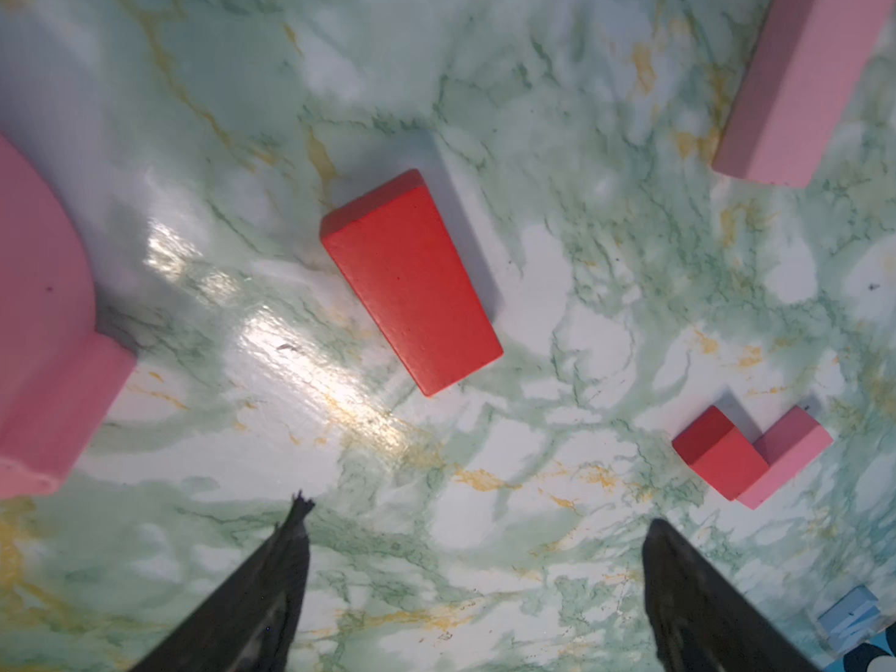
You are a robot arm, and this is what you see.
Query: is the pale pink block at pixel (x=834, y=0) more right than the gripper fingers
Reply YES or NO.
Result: YES
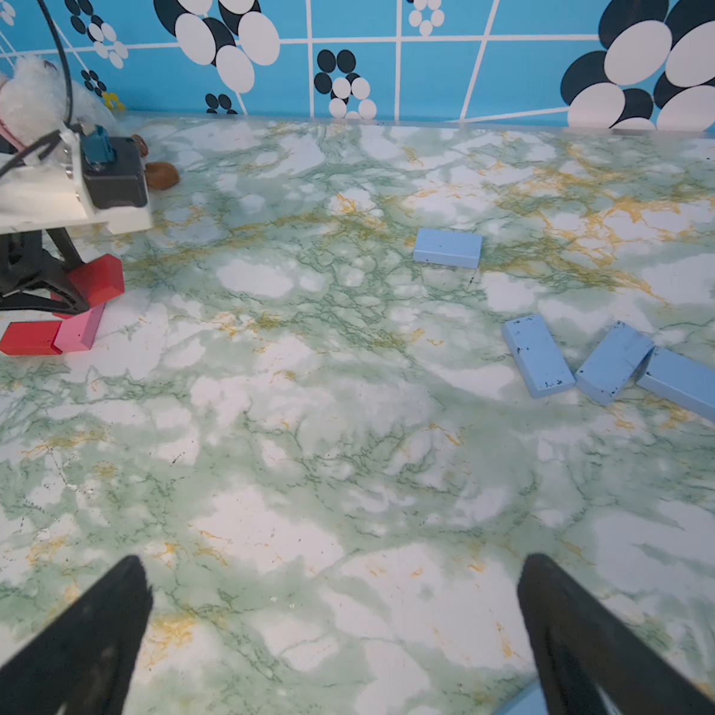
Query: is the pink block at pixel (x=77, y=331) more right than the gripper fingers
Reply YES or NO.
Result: NO
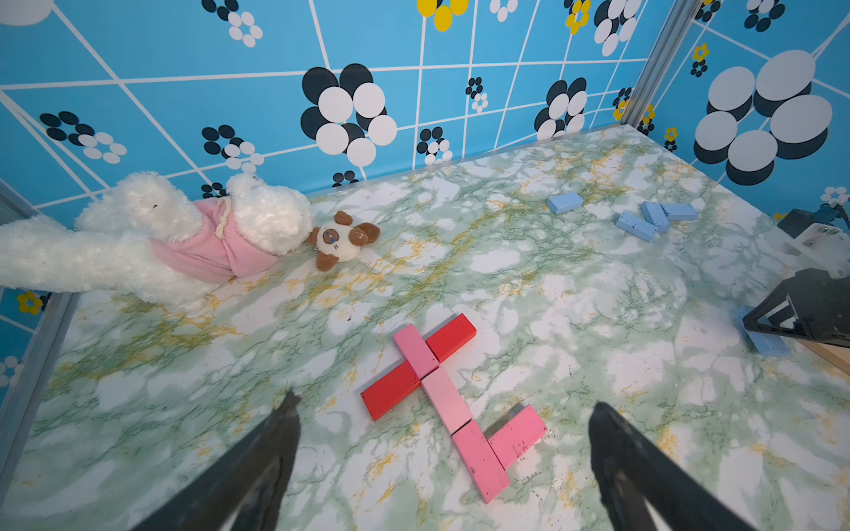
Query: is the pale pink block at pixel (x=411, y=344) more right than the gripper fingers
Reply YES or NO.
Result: NO
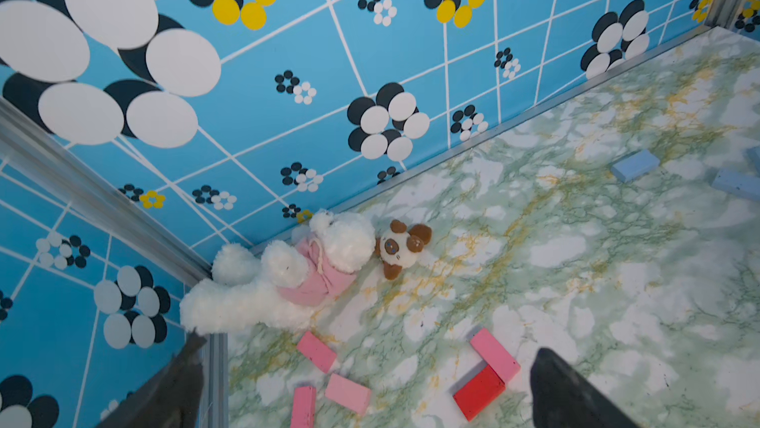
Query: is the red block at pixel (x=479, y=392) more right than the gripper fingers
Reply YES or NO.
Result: YES
